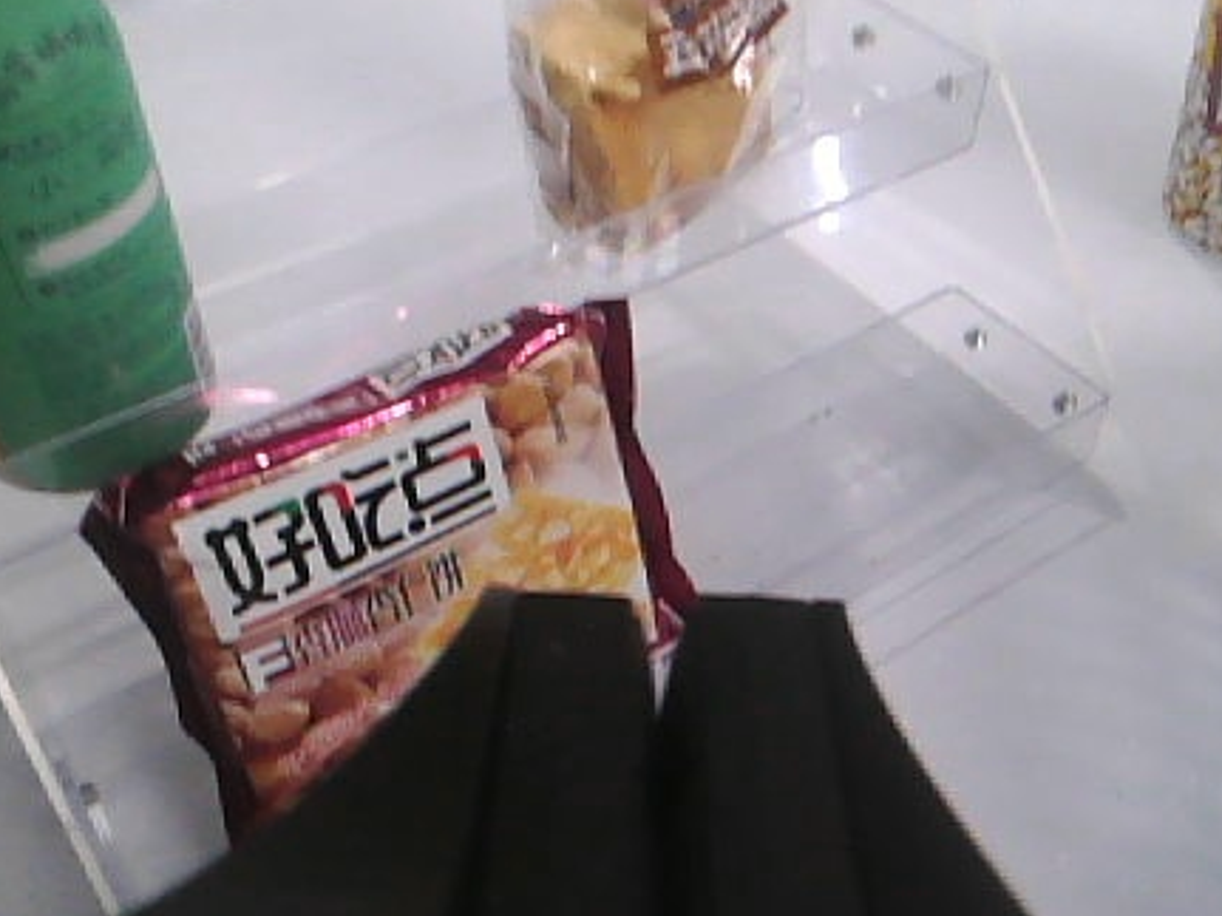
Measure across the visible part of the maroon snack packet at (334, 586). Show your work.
Physical size ≈ 13.3 cm
Edges: (164, 663), (638, 451)
Size in the image = √((638 − 164)² + (663 − 451)²) = 519 px
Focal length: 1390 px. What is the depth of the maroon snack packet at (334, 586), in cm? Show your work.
Distance from the camera = focal length × physical size / size in the image = 1390 × 13.3 / 519 = 35.6 cm
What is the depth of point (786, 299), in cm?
57.8
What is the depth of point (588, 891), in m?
0.08
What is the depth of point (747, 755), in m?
0.09
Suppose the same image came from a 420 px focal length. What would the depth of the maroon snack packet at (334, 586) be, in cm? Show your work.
Distance from the camera = focal length × physical size / size in the image = 420 × 13.3 / 519 = 10.8 cm
